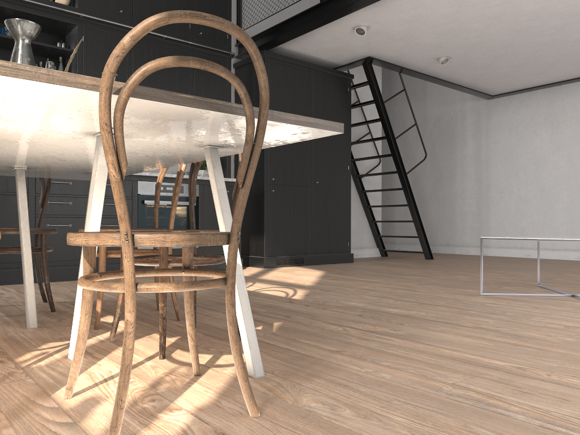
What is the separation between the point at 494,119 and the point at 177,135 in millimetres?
7310

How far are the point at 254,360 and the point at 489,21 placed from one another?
4.59 meters

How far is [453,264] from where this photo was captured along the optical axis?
20.1 feet

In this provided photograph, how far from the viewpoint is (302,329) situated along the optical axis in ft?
7.40

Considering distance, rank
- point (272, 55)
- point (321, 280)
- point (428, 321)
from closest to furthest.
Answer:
point (428, 321) → point (321, 280) → point (272, 55)

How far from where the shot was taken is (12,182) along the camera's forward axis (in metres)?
3.92

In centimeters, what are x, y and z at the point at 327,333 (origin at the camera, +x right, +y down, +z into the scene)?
(16, 49, 219)

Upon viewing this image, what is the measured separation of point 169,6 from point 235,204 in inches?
146

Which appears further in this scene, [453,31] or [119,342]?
[453,31]

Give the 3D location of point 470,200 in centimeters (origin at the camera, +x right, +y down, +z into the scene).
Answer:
(292, -34, 813)

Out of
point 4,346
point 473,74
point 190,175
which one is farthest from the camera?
point 473,74

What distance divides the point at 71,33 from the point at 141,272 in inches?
155

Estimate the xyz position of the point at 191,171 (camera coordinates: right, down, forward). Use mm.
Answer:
(-449, -228, 2297)

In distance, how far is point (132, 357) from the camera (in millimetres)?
1093

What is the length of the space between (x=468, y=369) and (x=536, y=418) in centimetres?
42

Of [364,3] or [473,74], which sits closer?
[364,3]

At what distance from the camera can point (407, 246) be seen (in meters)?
9.06

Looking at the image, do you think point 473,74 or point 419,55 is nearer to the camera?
point 419,55

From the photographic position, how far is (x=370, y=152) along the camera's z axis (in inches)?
294

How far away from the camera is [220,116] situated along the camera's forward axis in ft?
4.26

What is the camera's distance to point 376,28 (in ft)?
16.6

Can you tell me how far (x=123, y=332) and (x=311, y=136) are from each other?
1251 millimetres

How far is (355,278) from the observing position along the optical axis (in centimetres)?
441
